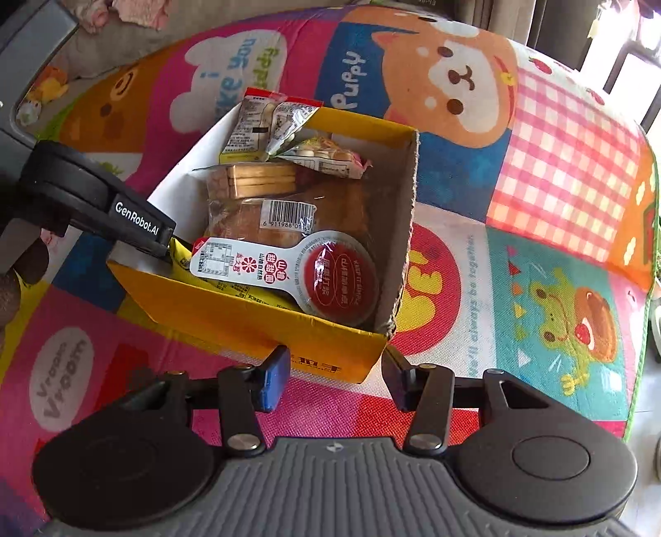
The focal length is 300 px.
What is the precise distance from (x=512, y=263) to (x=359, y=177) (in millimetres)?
165

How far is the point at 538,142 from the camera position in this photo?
0.25 metres

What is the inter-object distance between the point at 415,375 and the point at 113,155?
1.343 ft

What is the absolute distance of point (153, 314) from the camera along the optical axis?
0.18 m

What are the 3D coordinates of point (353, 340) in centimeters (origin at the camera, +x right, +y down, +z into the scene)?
(0.8, 2.8, 13.7)

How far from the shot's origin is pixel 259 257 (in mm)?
177

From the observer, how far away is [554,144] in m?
0.24

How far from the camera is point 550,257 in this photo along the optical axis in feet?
0.89

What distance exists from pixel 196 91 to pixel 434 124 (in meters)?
0.25

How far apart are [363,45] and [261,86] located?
0.11 m

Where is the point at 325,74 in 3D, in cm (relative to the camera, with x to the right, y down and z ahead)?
(-0.9, -20.0, 25.8)

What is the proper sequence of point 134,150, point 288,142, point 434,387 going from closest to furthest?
point 434,387 < point 288,142 < point 134,150

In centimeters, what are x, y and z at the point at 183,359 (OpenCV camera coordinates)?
(-10.3, 5.6, 18.9)

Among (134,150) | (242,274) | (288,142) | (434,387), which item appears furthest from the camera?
(134,150)

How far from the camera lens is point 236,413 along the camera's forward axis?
67 mm

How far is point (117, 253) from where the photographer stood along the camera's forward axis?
0.488 feet

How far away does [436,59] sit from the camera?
241 millimetres

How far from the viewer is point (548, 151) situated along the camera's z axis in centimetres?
24.9

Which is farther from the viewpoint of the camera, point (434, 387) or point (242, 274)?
point (242, 274)

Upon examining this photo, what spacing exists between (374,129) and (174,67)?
0.26 m

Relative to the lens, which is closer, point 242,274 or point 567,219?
point 242,274

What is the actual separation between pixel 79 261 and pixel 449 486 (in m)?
0.32

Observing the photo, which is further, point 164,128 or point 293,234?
point 164,128
